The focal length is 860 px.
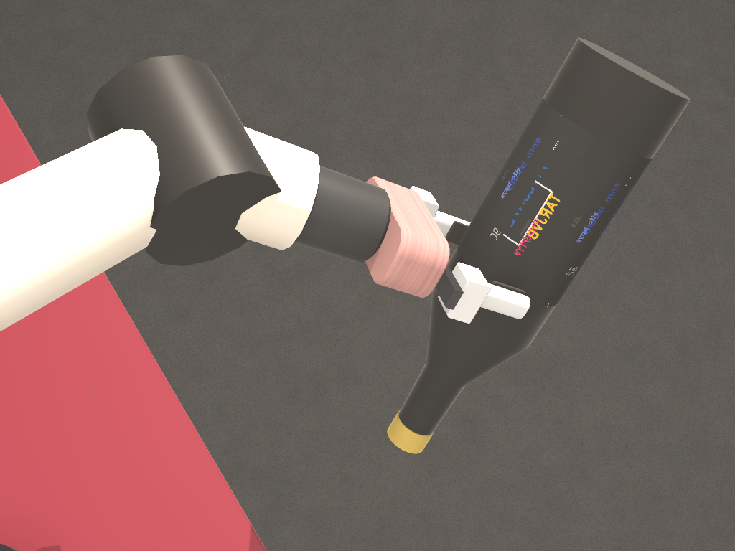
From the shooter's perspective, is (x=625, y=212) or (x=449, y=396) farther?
(x=625, y=212)

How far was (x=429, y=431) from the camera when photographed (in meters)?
0.61

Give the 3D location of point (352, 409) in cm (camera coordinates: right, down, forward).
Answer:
(-3.0, 26.2, 167.9)

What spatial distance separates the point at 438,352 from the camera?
57.9 cm

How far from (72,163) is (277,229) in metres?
0.12

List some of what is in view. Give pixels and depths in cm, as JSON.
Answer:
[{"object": "bottle", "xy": [543, 219], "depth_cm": 51.5}]

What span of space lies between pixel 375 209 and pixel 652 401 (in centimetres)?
134.0

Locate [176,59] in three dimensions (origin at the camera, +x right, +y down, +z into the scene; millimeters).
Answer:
(-105, -118, 470)

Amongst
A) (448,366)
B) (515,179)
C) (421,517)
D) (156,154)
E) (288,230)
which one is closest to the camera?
(156,154)

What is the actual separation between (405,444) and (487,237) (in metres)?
0.17

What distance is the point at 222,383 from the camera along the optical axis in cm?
170.1

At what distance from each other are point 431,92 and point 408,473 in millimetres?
897

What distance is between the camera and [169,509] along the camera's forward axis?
68.1cm

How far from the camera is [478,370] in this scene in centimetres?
57.6

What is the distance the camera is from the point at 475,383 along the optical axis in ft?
5.59

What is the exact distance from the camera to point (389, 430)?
2.047 ft

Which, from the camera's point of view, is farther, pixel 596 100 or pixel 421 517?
pixel 421 517

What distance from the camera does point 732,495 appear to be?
1612mm
